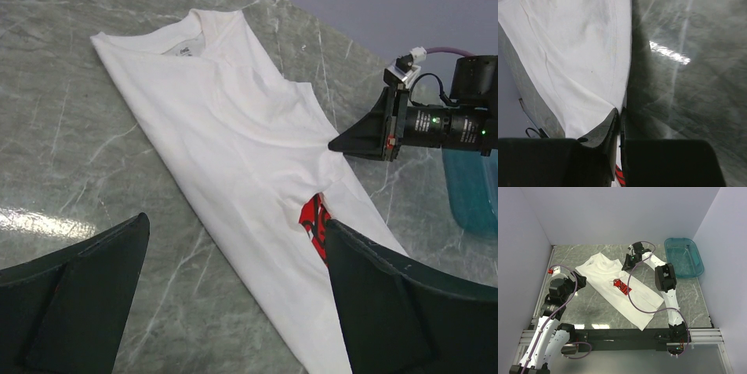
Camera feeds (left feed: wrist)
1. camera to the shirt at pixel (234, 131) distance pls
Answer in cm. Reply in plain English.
From where the picture was taken, the shirt at pixel (234, 131) is about 40.9 cm away.
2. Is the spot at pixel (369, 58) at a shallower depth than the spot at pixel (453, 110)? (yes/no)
No.
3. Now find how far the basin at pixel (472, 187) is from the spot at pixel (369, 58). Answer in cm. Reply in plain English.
The spot at pixel (369, 58) and the basin at pixel (472, 187) are 34.7 cm apart.
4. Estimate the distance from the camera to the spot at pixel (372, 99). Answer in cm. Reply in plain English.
The spot at pixel (372, 99) has a depth from the camera of 60.8 cm.
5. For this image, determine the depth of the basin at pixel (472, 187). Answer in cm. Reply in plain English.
Looking through the camera, the basin at pixel (472, 187) is about 64.2 cm away.
